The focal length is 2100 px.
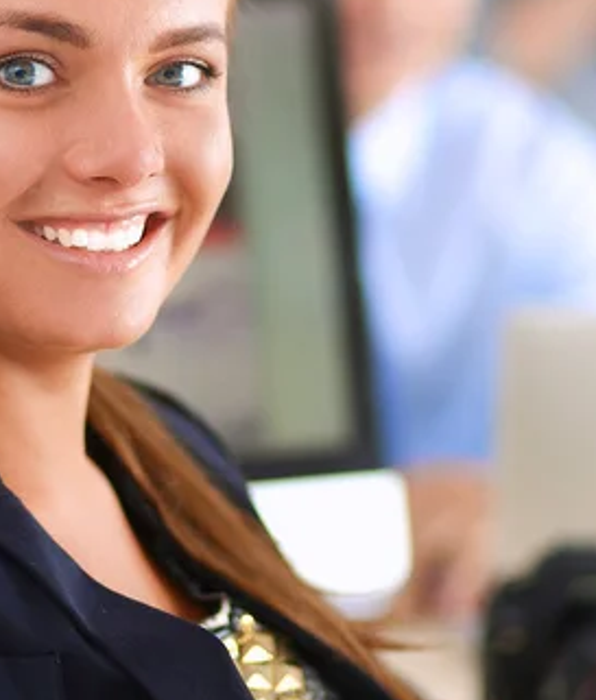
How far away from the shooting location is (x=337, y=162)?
1411mm

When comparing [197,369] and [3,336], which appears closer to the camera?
[3,336]

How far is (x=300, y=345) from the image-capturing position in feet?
4.61

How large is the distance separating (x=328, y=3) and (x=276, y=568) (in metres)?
0.63

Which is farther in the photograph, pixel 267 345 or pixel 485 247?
pixel 485 247

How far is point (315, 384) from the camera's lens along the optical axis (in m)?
1.41

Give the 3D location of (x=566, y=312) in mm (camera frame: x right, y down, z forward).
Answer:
(193, -27, 1505)

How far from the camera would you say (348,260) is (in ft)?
4.65

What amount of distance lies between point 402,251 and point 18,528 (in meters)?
2.27

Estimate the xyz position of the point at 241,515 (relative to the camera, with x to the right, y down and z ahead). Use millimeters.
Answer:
(-25, 72, 916)

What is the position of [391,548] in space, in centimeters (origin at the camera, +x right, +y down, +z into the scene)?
(6, 13, 140)

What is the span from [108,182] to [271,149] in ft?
2.22

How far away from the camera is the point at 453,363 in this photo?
9.39 feet

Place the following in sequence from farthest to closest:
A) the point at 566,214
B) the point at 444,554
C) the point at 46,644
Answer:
the point at 566,214 > the point at 444,554 > the point at 46,644

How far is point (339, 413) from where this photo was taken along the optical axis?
4.60 feet

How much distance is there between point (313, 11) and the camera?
1.42 m

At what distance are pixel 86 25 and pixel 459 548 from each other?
111cm

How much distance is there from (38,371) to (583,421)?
0.75 metres

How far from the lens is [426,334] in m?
2.88

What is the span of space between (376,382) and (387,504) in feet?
0.28

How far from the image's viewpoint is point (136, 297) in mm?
757

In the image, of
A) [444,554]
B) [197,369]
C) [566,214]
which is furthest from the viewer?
[566,214]

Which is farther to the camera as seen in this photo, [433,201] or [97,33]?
[433,201]
